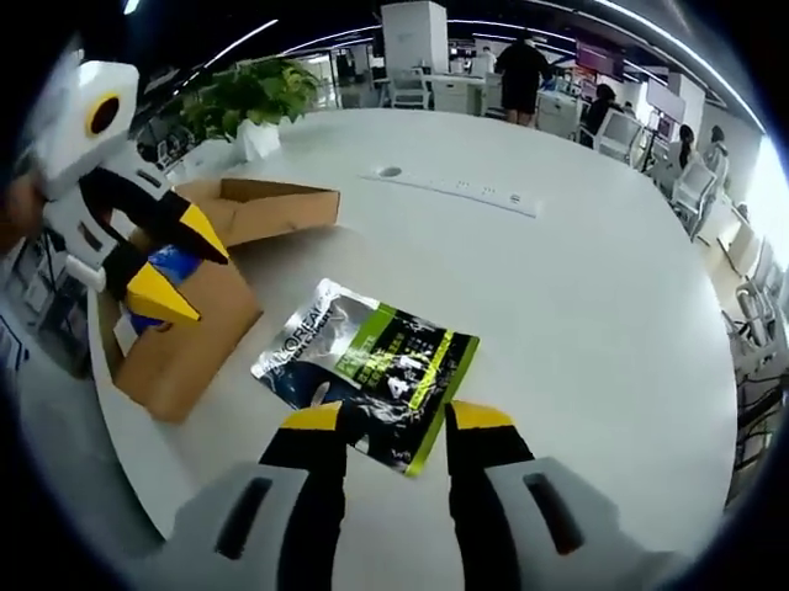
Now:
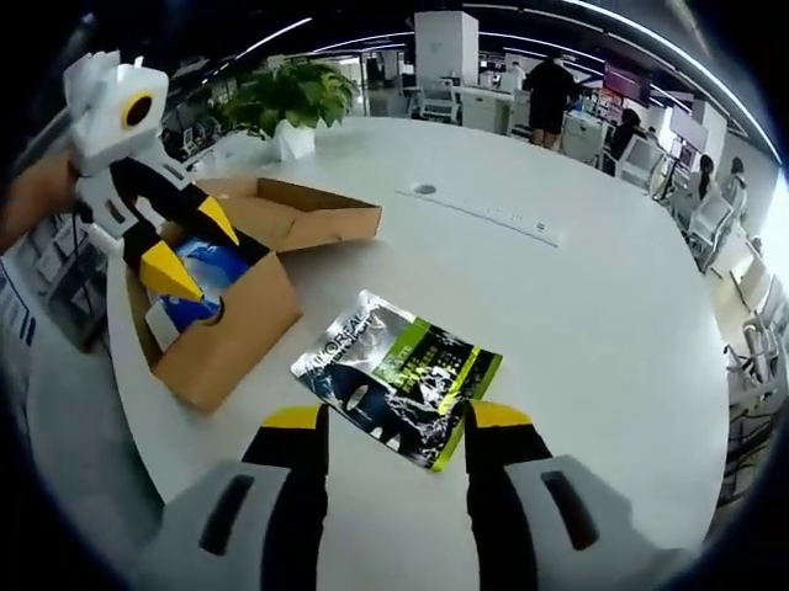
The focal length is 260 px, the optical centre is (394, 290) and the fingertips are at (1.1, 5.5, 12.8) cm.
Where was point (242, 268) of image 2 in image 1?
[193, 267]
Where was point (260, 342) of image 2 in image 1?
[221, 345]
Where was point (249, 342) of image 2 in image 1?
[208, 346]
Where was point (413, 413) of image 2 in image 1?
[382, 409]
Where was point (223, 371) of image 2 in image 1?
[187, 378]
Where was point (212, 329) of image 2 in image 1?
[167, 335]
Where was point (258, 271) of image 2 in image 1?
[206, 270]
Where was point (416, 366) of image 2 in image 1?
[381, 357]
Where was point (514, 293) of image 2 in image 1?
[490, 269]
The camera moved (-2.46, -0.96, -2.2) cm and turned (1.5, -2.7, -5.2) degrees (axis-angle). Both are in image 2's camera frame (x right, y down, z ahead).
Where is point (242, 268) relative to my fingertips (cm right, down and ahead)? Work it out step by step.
Same point in image 1: (193, 267)
Lens distortion: too large to triangulate
Estimated depth ≈ 22.4 cm
Right of the camera ≈ -15.0 cm
Down from the camera ≈ -2.2 cm
Offset = (right, down, depth) − fingertips = (-15.0, -2.2, 22.4) − (1.1, 5.5, 12.8) = (-16.1, -7.7, 9.6) cm
If I closed now, would that point be between the fingertips? no
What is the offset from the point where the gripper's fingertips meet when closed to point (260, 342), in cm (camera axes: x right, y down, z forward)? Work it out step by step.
Same point in image 1: (221, 345)
Lens distortion: too large to triangulate
Estimated depth ≈ 22.6 cm
Right of the camera ≈ -13.1 cm
Down from the camera ≈ 5.1 cm
Offset = (right, down, depth) − fingertips = (-13.1, 5.1, 22.6) − (1.1, 5.5, 12.8) = (-14.2, -0.4, 9.8) cm
If I closed now, would that point be between the fingertips? no
